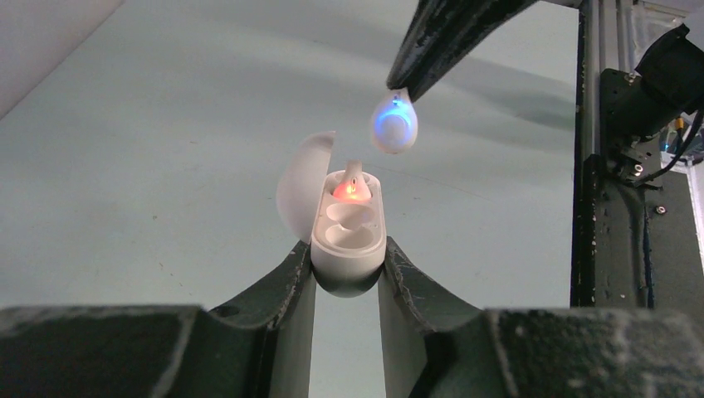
Up or down in the image: which way must the earbud move to reach the red light?
=> down
To get to the charging case at pixel column 347, row 249, does the earbud need to travel up or down in the frame?
=> down
Please say whether the earbud is too wide for gripper fingers that open to 3.6cm. Yes or no?
=> no
